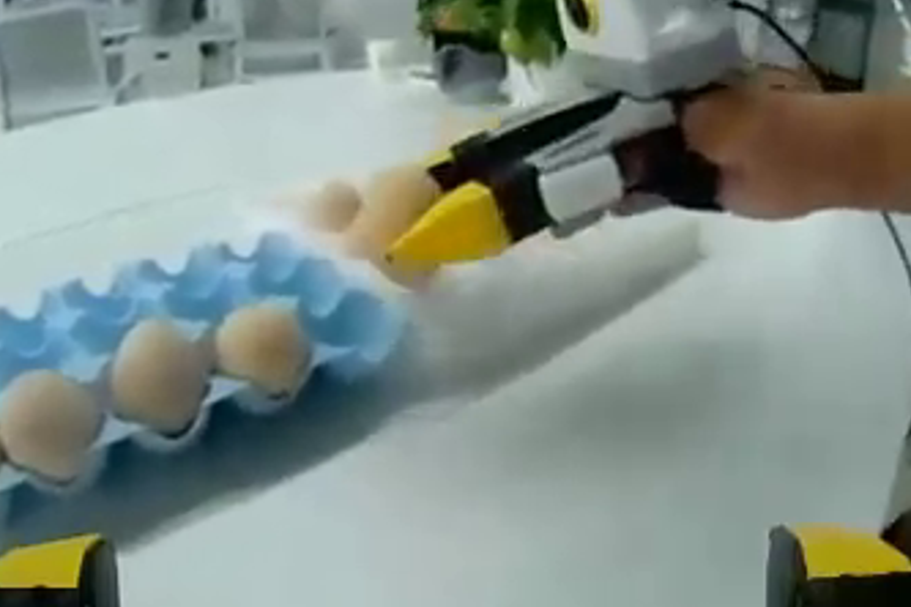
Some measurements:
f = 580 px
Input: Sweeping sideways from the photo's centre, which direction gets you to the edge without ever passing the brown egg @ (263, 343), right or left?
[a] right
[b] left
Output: a
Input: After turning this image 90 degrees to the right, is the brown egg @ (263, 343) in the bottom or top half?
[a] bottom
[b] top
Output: b
